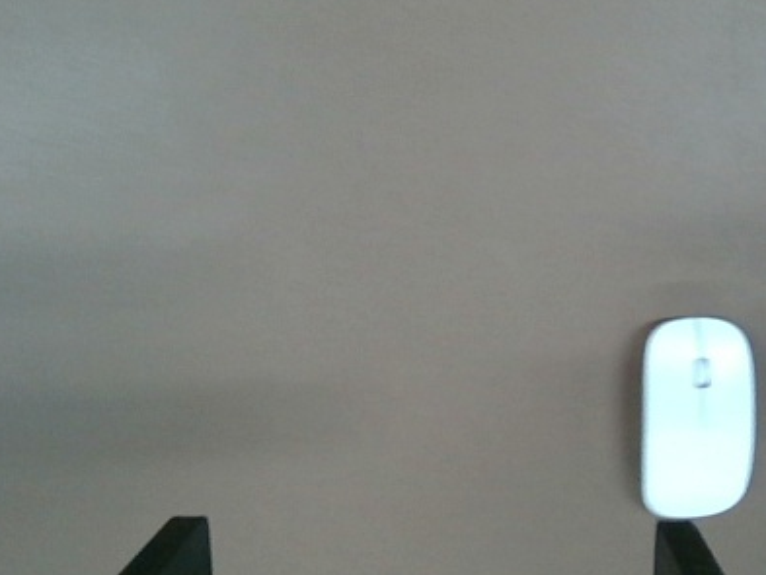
Would you mind estimating how wide the white mouse is?
[A] 0.271 m [B] 0.160 m [C] 0.056 m [D] 0.095 m

C

Looking at this picture, how long is the white mouse?
[A] 0.105 m [B] 0.058 m [C] 0.032 m [D] 0.018 m

A

